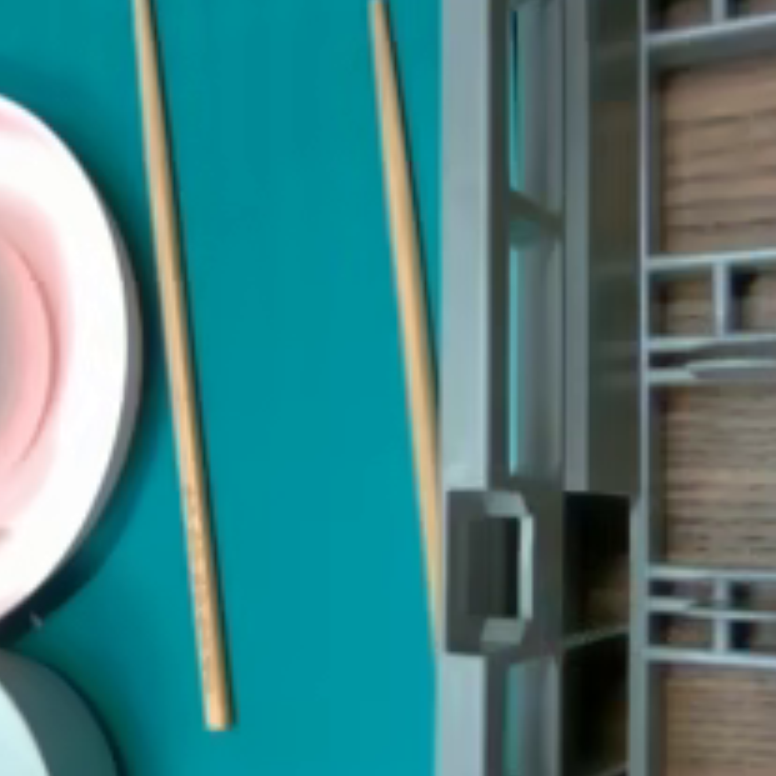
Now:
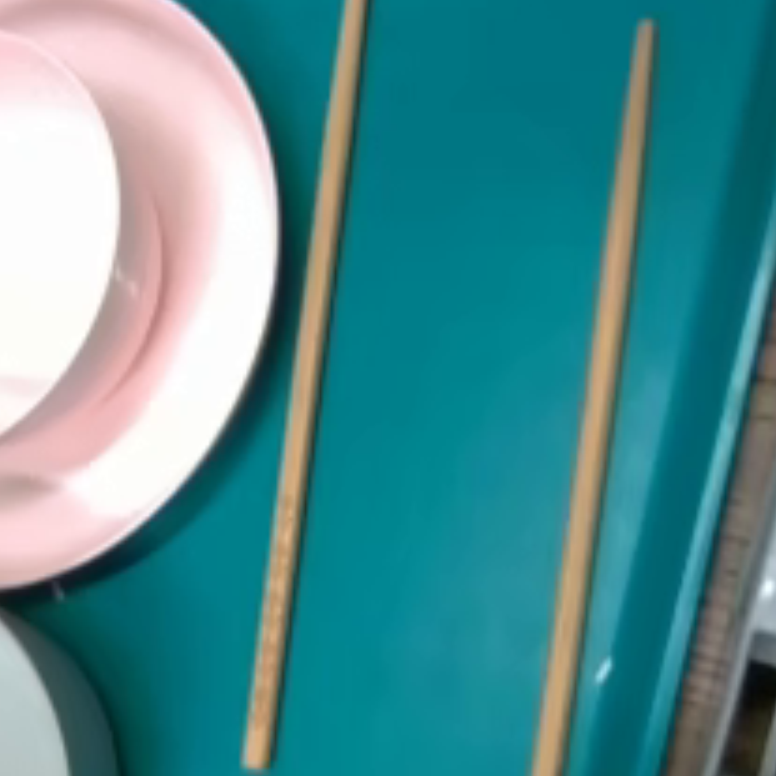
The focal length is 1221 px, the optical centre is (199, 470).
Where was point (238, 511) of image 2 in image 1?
[155, 512]
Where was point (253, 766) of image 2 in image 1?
[217, 729]
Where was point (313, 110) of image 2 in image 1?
[133, 148]
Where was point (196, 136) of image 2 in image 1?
[40, 202]
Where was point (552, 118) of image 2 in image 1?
[324, 99]
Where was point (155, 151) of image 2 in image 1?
[11, 223]
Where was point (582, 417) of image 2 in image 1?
[405, 351]
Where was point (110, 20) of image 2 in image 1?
out of view
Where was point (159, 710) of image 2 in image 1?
[136, 701]
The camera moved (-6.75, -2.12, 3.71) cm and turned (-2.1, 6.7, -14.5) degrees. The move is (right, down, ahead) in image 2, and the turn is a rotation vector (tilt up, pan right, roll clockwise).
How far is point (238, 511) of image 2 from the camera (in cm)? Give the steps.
Same point in image 1: (155, 512)
Lens distortion: small
Without the rotation = (155, 512) rotated by (2.1, -6.7, 14.5) degrees = (9, 437)
Parallax in x = 9 − 238 = -229 px
Pixels from centre = 9 − 199 = -190 px
Depth = (focal length × move right − pixels from centre × move ahead) ÷ parallax = (1221 × (-6.75) − (-190) × 3.71) ÷ (-229) = (-8241.75 − (-704.9)) ÷ (-229) = -7536.85 ÷ (-229) = 32.9 cm
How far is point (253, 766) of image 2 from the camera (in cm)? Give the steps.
Same point in image 1: (217, 729)
Lens distortion: small
Without the rotation = (217, 729) rotated by (2.1, -6.7, 14.5) degrees = (16, 663)
Parallax in x = 16 − 253 = -237 px
Pixels from centre = 16 − 199 = -183 px
Depth = (focal length × move right − pixels from centre × move ahead) ÷ parallax = (1221 × (-6.75) − (-183) × 3.71) ÷ (-237) = (-8241.75 − (-678.93)) ÷ (-237) = -7562.82 ÷ (-237) = 31.9 cm
